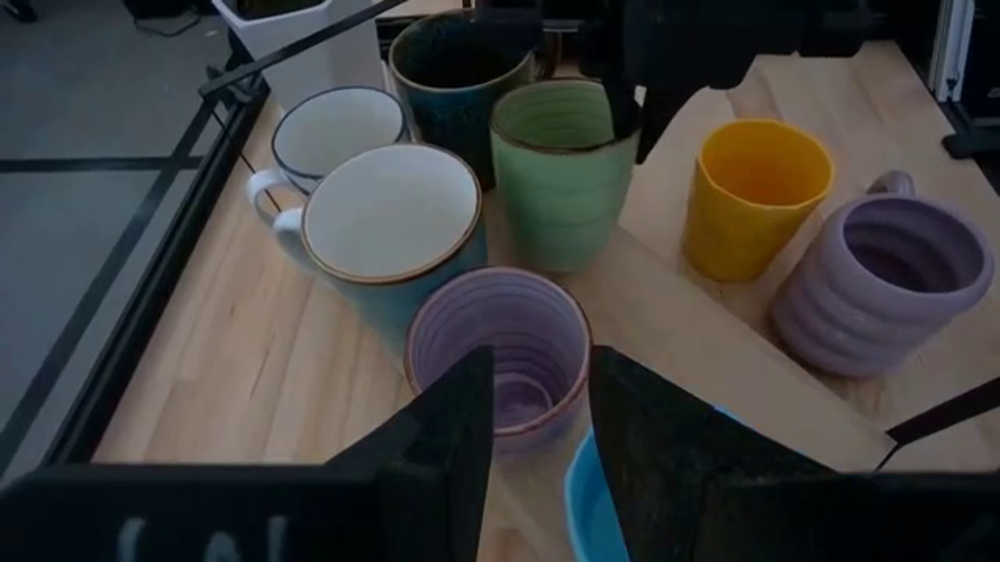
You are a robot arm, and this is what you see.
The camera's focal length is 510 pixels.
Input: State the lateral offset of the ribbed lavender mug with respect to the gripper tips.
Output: 1.1 cm left
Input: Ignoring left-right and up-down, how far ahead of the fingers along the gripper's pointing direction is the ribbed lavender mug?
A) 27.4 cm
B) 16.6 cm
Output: B
